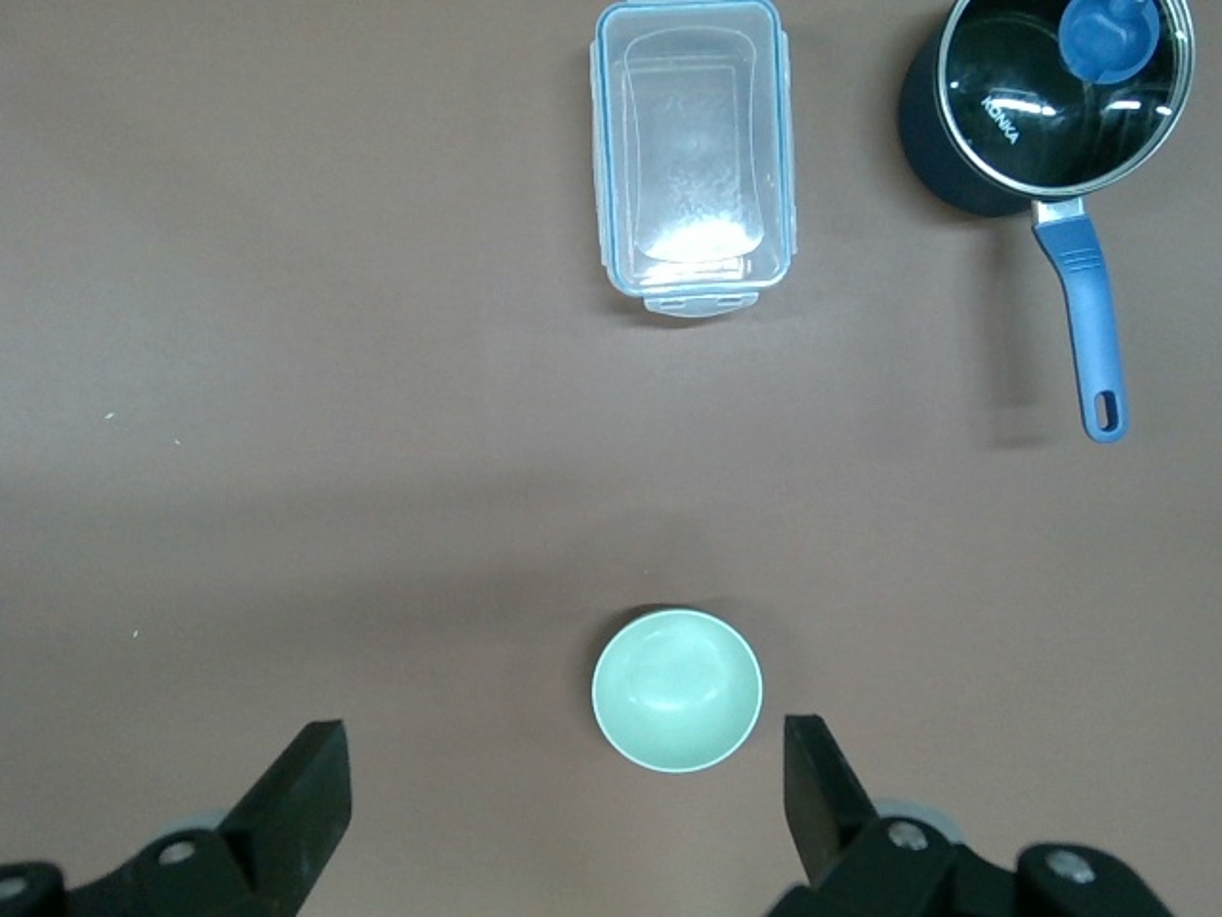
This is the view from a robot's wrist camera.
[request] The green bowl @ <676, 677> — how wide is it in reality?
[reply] ~0.134 metres
